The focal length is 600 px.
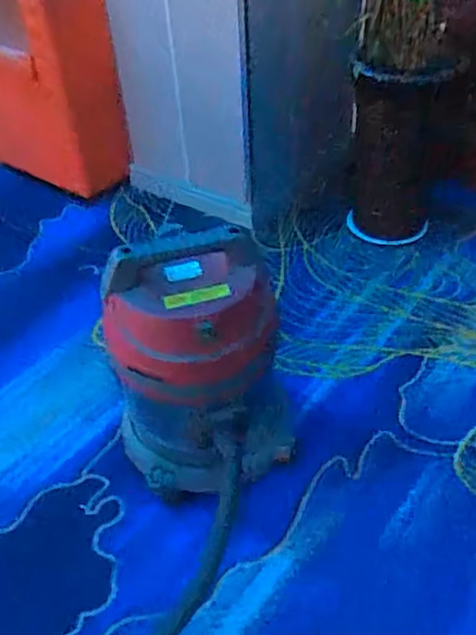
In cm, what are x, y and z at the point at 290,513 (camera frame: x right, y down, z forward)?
(10.3, 38.6, 116.8)

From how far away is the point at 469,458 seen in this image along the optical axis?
4.139 ft

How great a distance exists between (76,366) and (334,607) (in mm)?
829

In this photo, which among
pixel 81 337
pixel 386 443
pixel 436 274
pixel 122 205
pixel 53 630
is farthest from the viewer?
pixel 122 205

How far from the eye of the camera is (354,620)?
1.021 m

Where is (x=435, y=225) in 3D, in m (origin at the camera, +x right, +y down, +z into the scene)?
(0.600, -0.277, 1.835)

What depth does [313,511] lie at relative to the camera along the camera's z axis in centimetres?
118.7

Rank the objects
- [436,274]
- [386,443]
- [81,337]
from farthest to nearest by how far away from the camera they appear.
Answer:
[436,274], [81,337], [386,443]

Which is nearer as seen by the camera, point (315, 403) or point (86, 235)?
point (315, 403)

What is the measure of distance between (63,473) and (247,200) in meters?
1.068

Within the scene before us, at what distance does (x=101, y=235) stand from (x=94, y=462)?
81.5 centimetres

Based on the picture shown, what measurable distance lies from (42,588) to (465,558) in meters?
0.802

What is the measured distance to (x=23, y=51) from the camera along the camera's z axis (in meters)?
2.150

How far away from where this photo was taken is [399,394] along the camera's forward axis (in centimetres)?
140.5

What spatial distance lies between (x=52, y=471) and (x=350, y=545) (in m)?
0.645

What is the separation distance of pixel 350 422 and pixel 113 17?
1.370m

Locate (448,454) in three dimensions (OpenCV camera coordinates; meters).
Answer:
(0.455, 0.296, 1.279)

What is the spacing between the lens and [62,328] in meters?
1.628

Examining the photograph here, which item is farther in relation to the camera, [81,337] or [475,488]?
[81,337]

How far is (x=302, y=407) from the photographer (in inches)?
54.38

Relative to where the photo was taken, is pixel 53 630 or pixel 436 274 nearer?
pixel 53 630

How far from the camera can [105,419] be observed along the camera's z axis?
53.07 inches

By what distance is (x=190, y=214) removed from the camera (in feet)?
6.965
